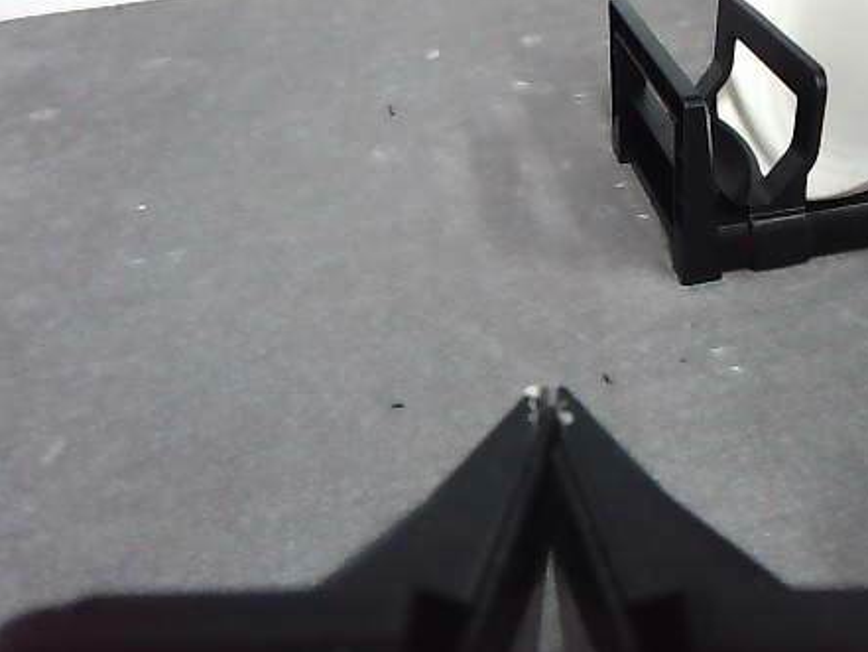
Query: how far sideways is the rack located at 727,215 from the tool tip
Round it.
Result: Right: 7 centimetres.
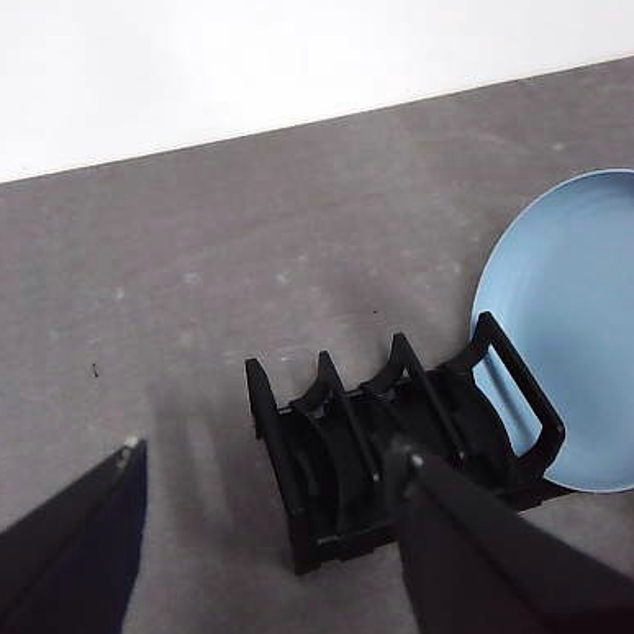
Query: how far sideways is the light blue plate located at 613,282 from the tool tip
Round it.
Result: Right: 23 centimetres.
